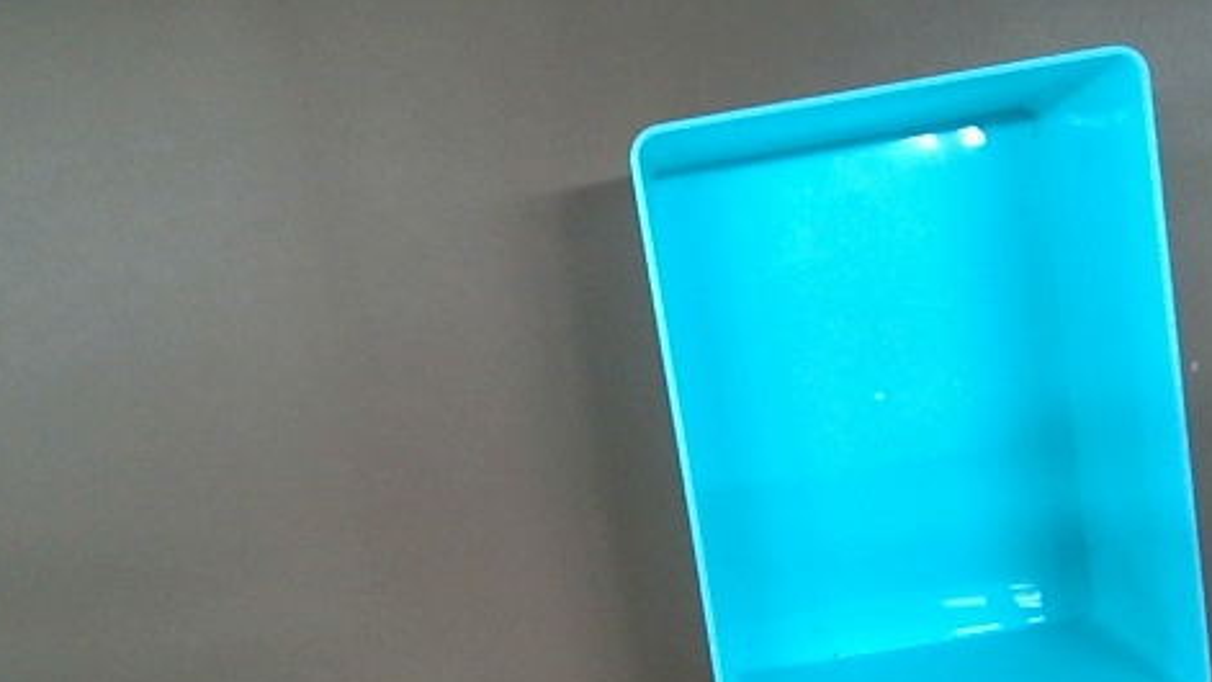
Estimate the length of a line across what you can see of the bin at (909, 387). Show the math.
True span ≈ 25.4 cm
Edge pixels: (680, 451), (1178, 372)
Apparent span = √((1178 − 680)² + (451 − 372)²) = 504 px
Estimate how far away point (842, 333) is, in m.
0.562
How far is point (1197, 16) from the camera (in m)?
0.538
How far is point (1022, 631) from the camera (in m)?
0.576
